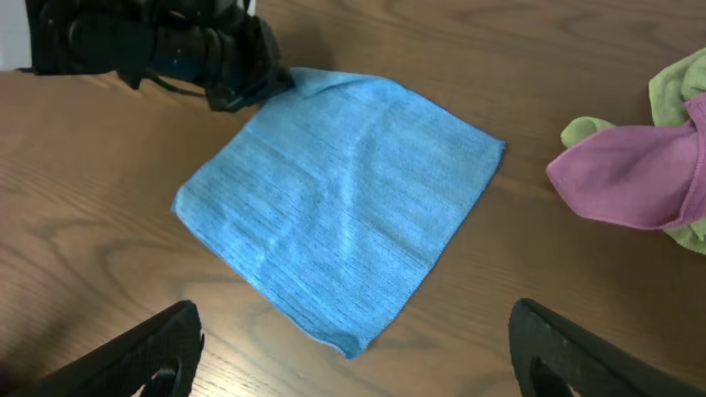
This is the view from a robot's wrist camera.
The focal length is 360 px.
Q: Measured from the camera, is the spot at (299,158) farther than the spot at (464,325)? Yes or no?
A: Yes.
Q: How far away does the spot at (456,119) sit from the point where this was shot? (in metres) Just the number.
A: 0.436
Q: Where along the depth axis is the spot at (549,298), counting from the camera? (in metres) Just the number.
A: 0.355
